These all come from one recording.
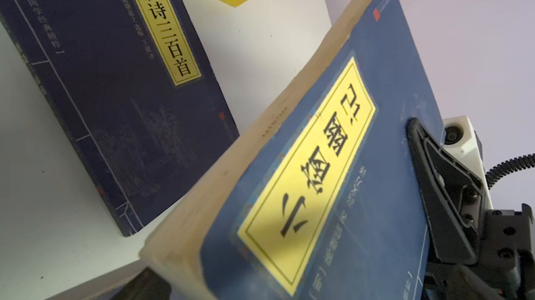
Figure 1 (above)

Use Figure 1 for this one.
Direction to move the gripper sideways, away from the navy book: right.
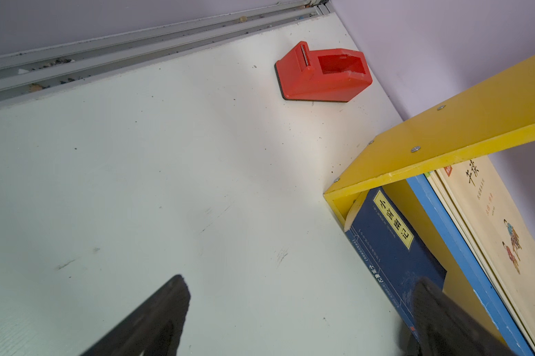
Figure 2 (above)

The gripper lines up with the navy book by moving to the right.
